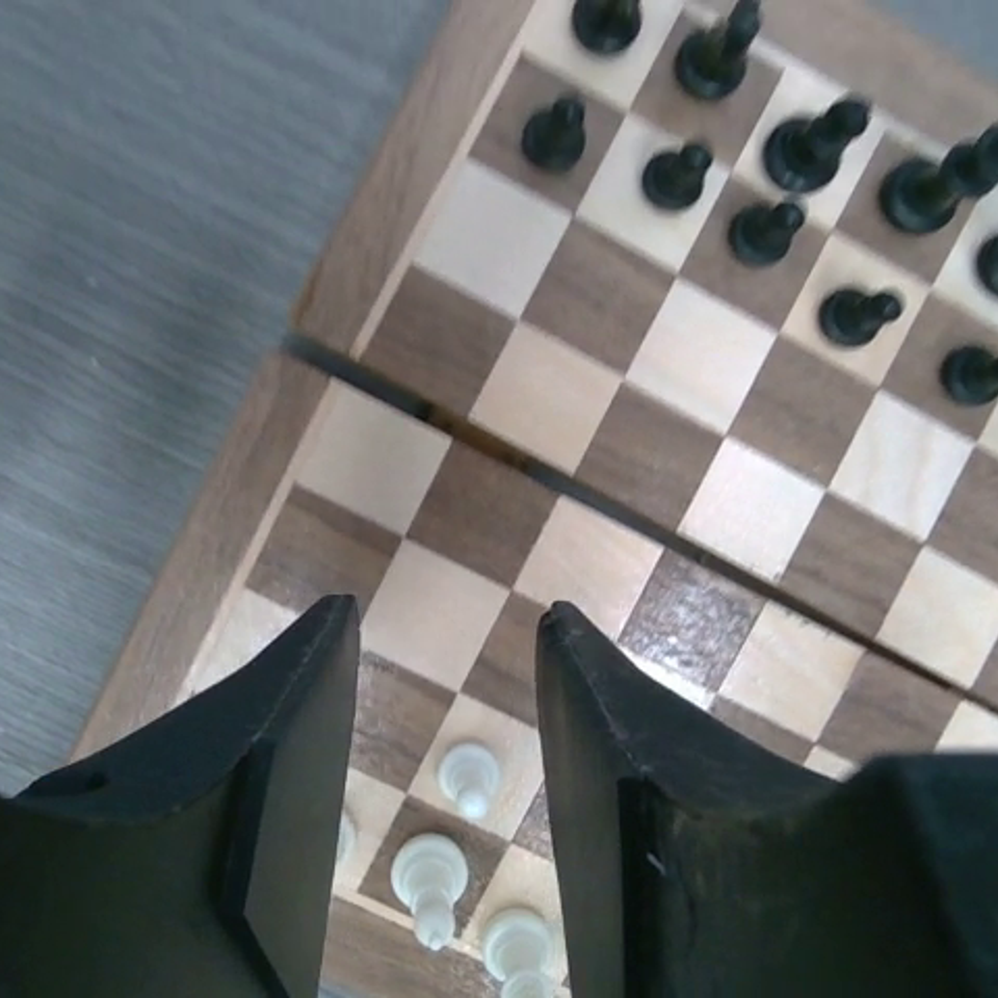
Distance from the fingertips to the board at 570,321: 107 mm.
